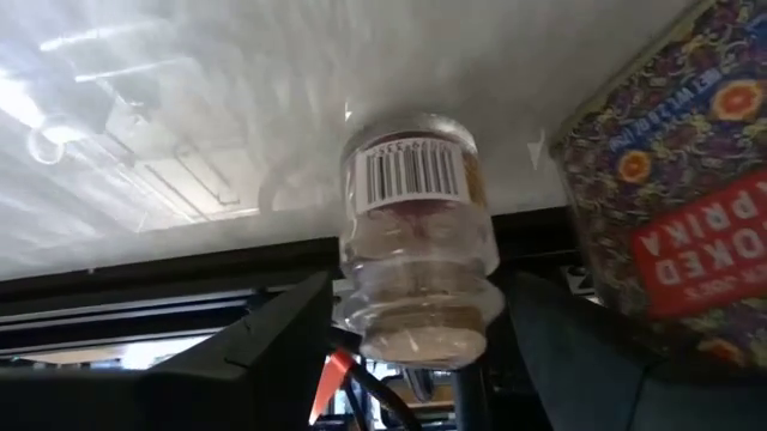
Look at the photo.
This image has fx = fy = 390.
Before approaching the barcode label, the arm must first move 0.5 centimetres left and 3.5 centimetres up.
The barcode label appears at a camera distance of 9.4 centimetres.
